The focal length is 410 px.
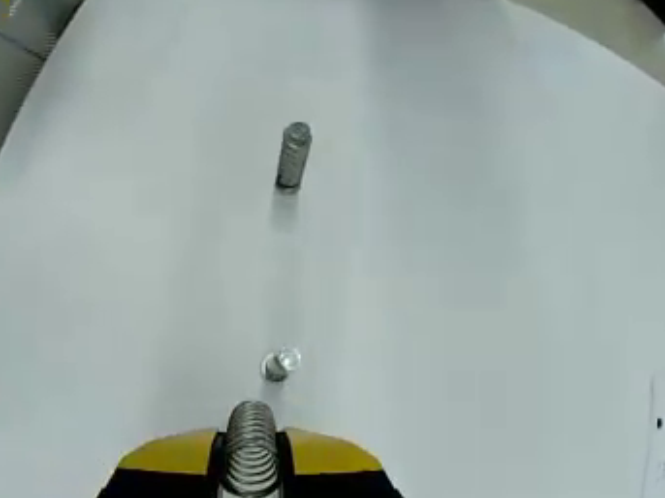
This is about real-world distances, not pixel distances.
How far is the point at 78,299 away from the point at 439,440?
23.3 centimetres

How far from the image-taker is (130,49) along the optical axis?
0.281 meters

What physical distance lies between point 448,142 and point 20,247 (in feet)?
1.039

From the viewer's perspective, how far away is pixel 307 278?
242mm

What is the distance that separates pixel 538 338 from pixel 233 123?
263 mm

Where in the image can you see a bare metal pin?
[280,365]

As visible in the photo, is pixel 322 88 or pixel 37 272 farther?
pixel 322 88

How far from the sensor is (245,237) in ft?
0.796

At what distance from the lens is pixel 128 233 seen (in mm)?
228

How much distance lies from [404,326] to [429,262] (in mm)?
46

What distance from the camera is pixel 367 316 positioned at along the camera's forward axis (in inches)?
9.53

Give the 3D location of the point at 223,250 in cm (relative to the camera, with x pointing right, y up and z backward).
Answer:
(-6.4, -0.1, -23.7)

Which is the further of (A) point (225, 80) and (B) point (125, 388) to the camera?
(A) point (225, 80)

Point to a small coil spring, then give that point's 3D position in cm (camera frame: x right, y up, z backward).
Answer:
(251, 446), at (-2.2, -5.8, -10.9)

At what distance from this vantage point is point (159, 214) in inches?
9.31

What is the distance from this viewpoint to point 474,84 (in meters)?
0.341

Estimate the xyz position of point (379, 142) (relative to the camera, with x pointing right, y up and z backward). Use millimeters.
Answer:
(35, 76, -290)

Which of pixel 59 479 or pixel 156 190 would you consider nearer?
pixel 59 479

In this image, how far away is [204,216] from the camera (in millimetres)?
242
